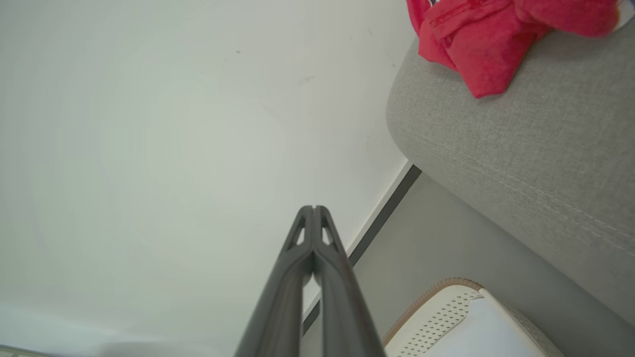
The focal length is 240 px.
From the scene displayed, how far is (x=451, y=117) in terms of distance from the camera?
0.25 metres

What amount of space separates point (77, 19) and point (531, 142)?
0.80 meters

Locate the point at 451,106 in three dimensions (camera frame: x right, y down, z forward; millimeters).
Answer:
(144, -99, 253)

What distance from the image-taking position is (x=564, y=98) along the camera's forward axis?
14.8 cm

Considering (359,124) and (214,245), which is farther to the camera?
(214,245)

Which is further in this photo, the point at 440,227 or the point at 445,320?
the point at 440,227

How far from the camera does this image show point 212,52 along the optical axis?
534 millimetres

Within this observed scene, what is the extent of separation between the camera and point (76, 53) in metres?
0.49

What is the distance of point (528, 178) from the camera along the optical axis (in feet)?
0.57

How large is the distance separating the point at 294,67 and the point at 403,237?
57.2 cm

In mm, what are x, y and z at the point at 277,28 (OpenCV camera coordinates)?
(-88, -384, 531)

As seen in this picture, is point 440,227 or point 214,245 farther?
point 214,245

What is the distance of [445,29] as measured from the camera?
0.656ft

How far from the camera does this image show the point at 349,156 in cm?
69.5

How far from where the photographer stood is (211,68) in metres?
0.55

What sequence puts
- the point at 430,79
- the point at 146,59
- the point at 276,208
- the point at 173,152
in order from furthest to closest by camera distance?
the point at 276,208 → the point at 173,152 → the point at 146,59 → the point at 430,79

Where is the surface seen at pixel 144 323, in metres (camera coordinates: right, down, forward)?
(-0.645, 0.465, 0.875)

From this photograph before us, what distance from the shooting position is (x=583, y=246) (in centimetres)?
14.7

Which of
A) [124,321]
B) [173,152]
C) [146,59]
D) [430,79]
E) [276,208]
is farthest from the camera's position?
[124,321]

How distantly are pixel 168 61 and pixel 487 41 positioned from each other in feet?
2.02

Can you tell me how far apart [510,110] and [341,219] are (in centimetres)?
62.1

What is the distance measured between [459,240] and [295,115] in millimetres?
513

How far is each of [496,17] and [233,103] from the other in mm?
552
